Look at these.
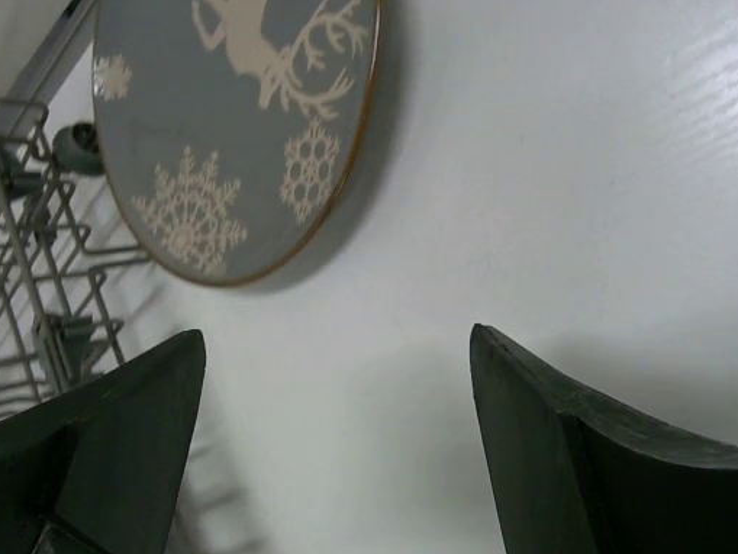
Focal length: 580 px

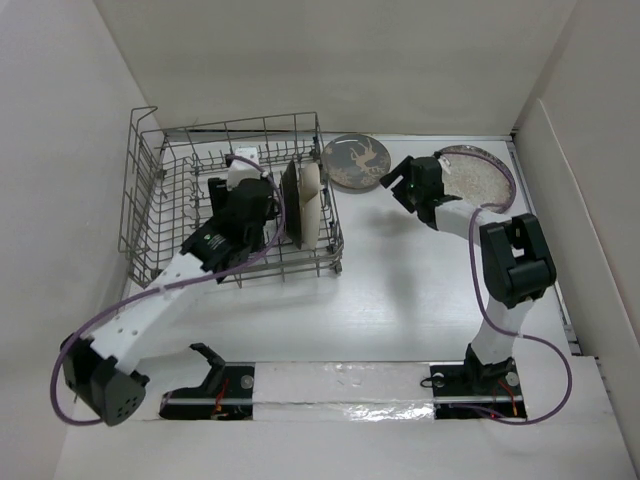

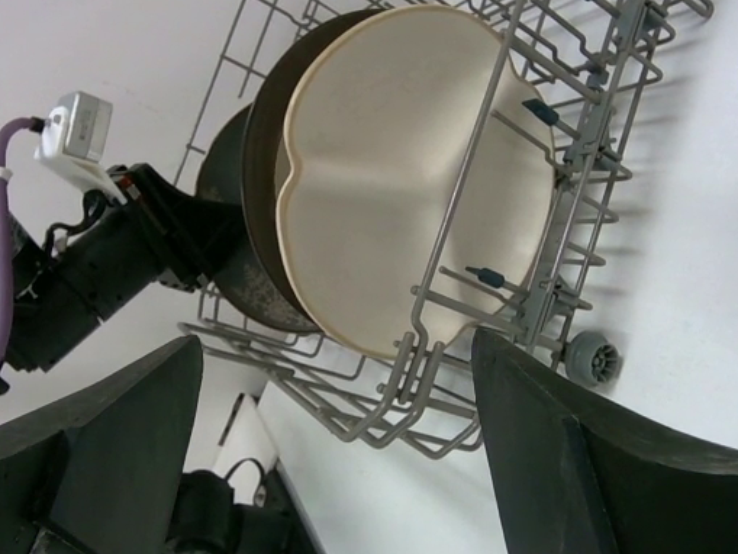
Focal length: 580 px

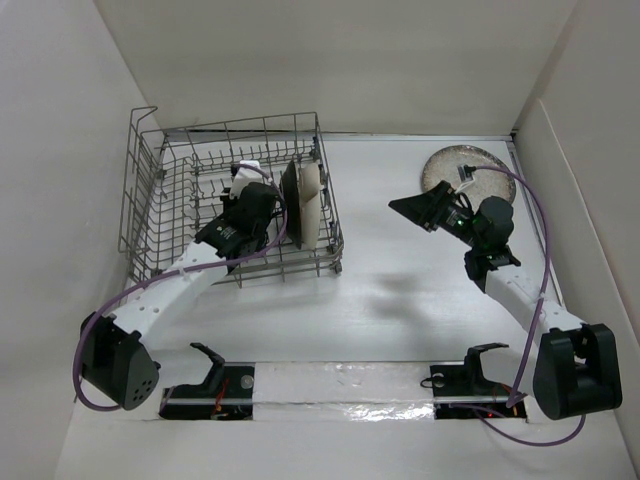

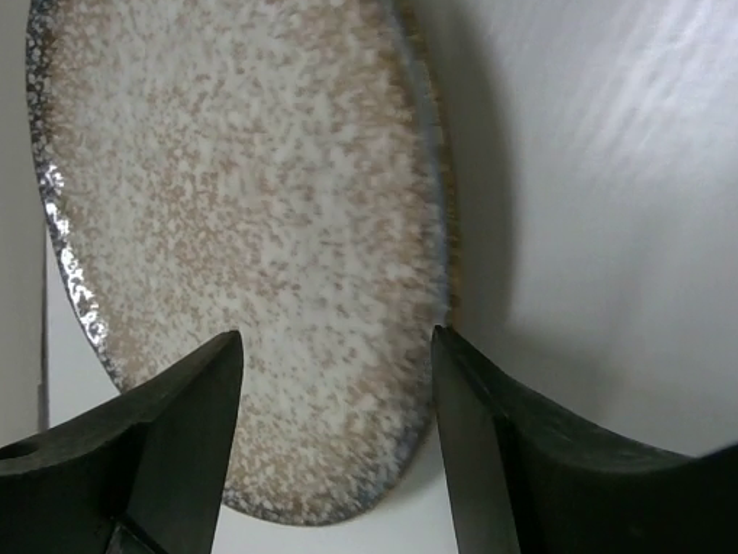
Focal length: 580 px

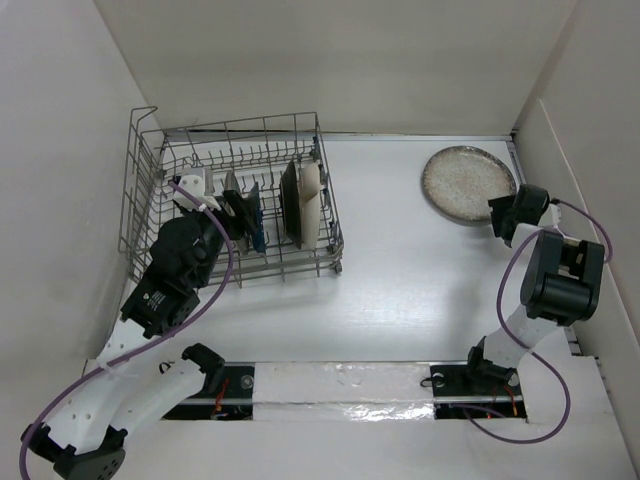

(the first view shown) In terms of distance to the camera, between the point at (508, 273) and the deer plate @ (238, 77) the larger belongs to the deer plate @ (238, 77).
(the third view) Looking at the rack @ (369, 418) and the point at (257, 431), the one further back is the point at (257, 431).
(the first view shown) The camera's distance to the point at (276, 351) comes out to 28.0 cm.
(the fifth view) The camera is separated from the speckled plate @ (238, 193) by 23.1 cm.
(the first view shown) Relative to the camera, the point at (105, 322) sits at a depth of 30.1 cm.
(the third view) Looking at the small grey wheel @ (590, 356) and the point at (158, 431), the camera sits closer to the point at (158, 431).
